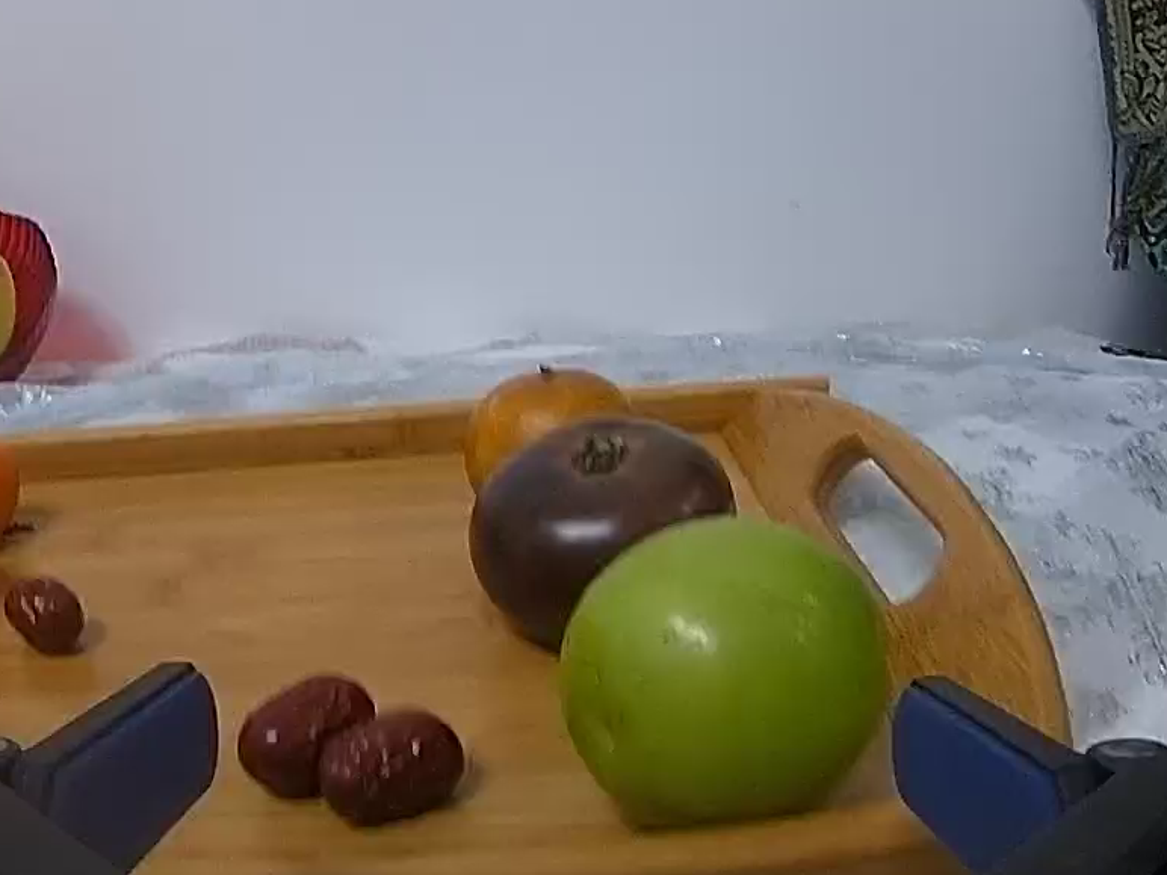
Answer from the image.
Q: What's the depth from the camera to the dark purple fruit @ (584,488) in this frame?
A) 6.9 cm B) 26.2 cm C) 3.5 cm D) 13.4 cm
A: B)
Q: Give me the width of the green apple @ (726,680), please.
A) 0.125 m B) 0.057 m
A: B)
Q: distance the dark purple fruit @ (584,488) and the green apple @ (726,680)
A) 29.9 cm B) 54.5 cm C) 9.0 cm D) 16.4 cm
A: C)
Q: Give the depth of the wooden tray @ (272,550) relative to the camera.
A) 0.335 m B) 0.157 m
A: A)
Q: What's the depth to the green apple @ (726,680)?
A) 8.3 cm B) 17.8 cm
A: B)
